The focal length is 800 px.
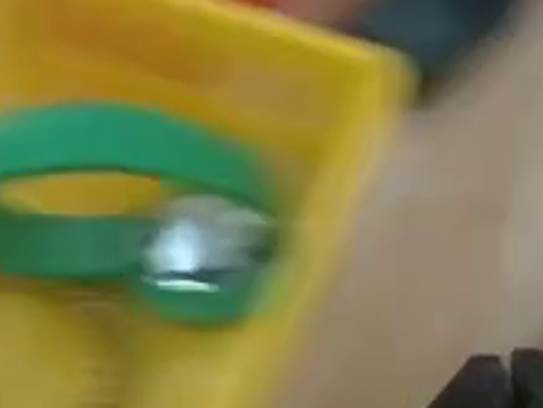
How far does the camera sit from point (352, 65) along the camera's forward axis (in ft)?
0.596

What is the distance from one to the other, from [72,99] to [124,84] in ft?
0.063

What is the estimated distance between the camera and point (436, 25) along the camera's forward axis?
0.246m

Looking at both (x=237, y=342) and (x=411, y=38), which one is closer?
(x=237, y=342)

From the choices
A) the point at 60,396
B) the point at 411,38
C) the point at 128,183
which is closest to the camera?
the point at 60,396

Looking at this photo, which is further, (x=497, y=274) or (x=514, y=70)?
(x=514, y=70)

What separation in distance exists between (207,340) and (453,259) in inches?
2.71

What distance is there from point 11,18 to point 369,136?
0.321ft

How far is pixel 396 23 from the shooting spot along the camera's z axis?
24.6cm

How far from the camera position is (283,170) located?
0.212 m

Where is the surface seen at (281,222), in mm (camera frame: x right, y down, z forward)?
(3, 5, 205)

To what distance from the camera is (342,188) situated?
0.167 metres

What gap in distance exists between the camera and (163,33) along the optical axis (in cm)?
20.0

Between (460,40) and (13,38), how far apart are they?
0.406 feet

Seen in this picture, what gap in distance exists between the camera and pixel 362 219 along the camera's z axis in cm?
22.4

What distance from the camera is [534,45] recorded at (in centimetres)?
26.0

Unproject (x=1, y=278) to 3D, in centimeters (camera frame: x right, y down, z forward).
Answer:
(-6.5, 1.9, 21.5)

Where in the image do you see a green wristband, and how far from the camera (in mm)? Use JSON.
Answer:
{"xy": [104, 229], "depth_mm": 207}
